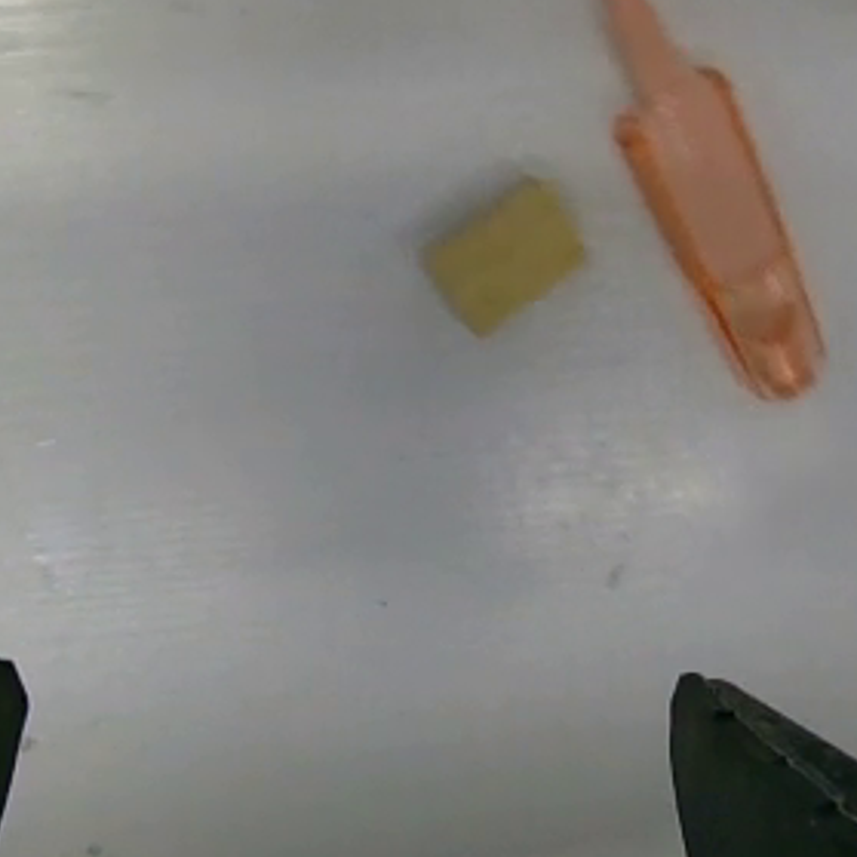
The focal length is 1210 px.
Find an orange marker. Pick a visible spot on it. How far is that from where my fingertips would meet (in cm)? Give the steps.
Where the fingertips would meet: at (338, 693), depth ~ 14.9 cm
Orange marker: at (683, 139), depth ~ 27.4 cm
Forward = object depth - fingertip depth = 27.4 - 14.9 = 12.5 cm
Right of the fingertips ~ 7.4 cm
Down from the fingertips ~ -11.2 cm
Distance = sqrt(forward**2 + right**2 + down**2) = sqrt(12.5**2 + 7.4**2 + (-11.2)**2) = 18.3 cm
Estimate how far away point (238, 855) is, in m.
0.34
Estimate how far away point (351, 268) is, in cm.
28.1
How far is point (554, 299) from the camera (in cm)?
29.4
